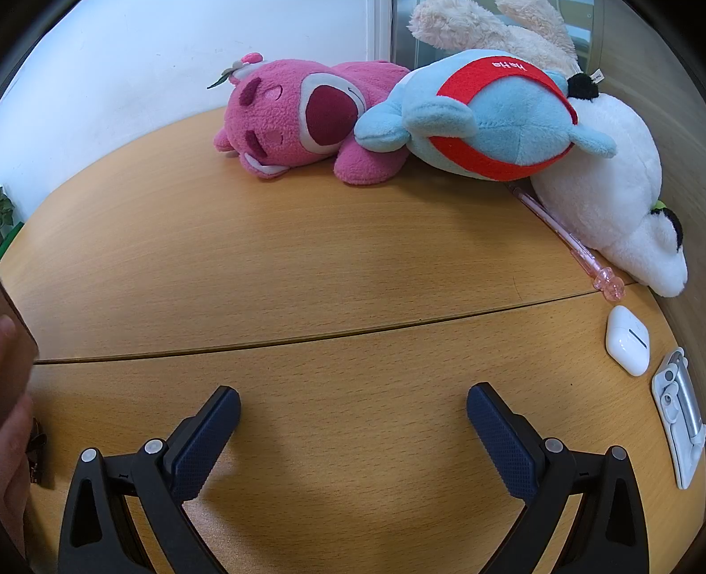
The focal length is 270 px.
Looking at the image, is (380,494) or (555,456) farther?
(380,494)

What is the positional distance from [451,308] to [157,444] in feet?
0.493

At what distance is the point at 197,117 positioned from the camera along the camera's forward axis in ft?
1.710

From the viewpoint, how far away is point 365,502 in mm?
85

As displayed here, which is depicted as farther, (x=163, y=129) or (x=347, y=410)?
(x=163, y=129)

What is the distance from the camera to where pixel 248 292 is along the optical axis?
0.501 ft

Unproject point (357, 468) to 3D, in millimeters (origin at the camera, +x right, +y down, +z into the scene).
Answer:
(2, 75, 95)

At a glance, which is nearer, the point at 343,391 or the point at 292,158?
the point at 343,391

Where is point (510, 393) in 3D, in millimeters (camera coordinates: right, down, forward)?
(78, 51, 110)

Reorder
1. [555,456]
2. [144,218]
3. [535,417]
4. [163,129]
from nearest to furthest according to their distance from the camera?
[555,456], [535,417], [144,218], [163,129]

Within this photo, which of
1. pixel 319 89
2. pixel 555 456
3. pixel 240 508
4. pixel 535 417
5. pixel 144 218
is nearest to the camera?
pixel 555 456

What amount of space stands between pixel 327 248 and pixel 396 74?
24.0 cm

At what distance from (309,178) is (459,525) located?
0.267 m

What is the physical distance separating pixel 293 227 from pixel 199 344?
102mm

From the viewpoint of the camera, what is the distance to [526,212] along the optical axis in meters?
0.206

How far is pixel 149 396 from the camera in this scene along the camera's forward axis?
11.0cm

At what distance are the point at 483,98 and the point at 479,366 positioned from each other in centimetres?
13.5

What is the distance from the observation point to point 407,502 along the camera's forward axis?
0.084m

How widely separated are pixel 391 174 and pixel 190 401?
0.215 m

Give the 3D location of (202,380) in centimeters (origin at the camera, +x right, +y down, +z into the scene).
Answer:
(-7.8, 4.7, 11.9)

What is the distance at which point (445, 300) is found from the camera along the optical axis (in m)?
0.147

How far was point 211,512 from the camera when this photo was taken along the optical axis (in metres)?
0.076

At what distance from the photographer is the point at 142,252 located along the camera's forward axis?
0.179 metres
